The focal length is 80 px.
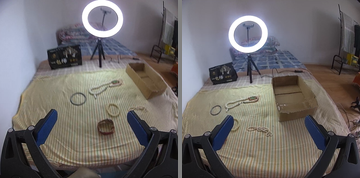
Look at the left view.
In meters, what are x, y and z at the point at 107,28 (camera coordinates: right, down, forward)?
(0.119, -0.390, 0.438)

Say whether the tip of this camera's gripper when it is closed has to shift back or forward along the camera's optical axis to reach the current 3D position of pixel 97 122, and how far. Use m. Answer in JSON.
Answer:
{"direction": "forward", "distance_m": 0.166}

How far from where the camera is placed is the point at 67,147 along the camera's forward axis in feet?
0.74

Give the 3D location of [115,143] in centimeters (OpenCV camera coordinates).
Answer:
(8.6, 18.5, 23.2)

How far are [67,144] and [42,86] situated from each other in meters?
0.34

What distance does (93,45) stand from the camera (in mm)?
1039

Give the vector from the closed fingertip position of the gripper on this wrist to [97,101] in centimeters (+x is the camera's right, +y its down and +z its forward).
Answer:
(3.2, 2.5, 23.1)

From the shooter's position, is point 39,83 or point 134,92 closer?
point 134,92

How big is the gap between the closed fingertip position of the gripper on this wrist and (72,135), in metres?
0.20

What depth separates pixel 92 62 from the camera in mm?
622

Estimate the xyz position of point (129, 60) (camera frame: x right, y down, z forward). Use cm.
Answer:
(36.2, -25.2, 65.9)

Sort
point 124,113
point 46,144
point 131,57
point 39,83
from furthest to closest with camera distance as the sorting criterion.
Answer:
point 131,57, point 39,83, point 124,113, point 46,144

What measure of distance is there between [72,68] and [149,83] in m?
0.52

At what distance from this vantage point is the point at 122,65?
0.59 m

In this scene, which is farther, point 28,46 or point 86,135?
point 28,46

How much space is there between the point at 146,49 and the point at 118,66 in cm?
196.4

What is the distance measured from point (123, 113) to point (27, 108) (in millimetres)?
440

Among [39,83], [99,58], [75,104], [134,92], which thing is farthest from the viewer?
[99,58]

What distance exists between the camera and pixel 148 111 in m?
0.31

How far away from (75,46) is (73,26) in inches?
29.59

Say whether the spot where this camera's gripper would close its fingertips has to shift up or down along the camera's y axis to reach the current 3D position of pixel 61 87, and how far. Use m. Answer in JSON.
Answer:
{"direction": "up", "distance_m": 0.039}

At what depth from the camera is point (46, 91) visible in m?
0.40

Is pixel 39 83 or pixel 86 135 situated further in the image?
pixel 39 83

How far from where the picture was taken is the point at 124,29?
1.39m

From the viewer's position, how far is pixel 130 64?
0.49m

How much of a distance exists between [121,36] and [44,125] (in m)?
2.04

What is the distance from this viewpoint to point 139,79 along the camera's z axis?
379mm
